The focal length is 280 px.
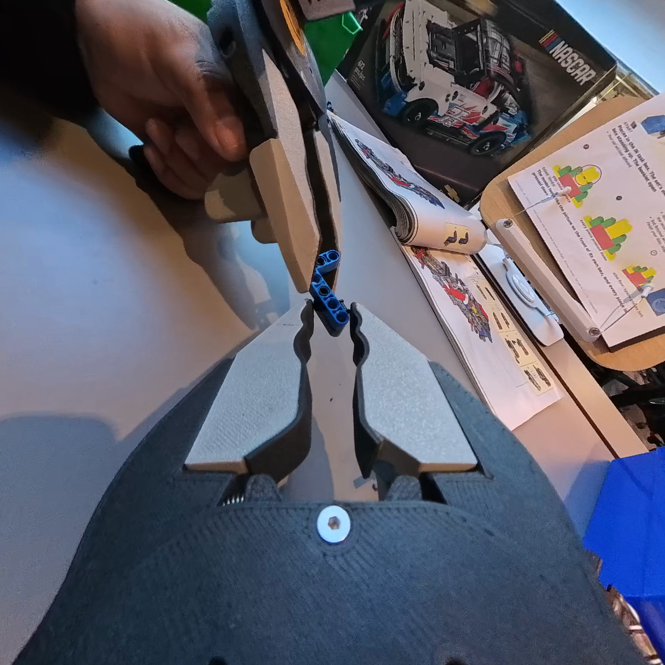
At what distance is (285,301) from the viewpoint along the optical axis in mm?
208

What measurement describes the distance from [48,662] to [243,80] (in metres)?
0.164

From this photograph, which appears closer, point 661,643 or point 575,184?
point 661,643

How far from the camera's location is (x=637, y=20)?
391.0cm

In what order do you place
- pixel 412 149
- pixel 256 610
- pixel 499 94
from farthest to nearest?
pixel 412 149, pixel 499 94, pixel 256 610

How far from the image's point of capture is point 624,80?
13.976 feet

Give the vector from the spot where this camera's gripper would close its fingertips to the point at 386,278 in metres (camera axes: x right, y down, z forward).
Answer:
(0.059, -0.045, 0.149)

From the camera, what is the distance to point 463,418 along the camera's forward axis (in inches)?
2.94

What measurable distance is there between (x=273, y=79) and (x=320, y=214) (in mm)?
60

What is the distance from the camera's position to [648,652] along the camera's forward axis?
0.415 ft

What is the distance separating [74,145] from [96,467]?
0.196 m

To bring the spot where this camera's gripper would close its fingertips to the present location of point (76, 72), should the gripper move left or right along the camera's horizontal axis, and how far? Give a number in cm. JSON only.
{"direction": "left", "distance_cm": 15.6}

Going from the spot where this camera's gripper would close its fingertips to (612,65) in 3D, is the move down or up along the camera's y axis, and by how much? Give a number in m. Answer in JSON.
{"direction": "up", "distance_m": 0.342}

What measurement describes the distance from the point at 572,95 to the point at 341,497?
60.5cm

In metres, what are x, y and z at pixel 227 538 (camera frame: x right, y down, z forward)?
(-0.018, 0.035, 0.048)

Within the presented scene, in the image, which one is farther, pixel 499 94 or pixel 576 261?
pixel 499 94

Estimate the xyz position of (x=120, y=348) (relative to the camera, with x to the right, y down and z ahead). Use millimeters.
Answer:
(-103, 8, 136)

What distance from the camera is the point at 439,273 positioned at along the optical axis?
14.37 inches

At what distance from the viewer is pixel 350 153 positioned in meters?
0.417

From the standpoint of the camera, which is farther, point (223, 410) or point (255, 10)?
point (255, 10)

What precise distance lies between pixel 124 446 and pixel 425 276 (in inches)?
12.73

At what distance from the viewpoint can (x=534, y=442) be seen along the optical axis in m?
0.301

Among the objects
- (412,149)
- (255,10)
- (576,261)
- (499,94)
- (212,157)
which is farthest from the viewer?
(412,149)

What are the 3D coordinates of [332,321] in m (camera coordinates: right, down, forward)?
(0.000, -0.005, 0.136)

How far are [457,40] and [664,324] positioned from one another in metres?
0.539

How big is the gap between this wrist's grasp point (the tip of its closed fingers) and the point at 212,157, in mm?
110

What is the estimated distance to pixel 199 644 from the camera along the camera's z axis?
38 mm
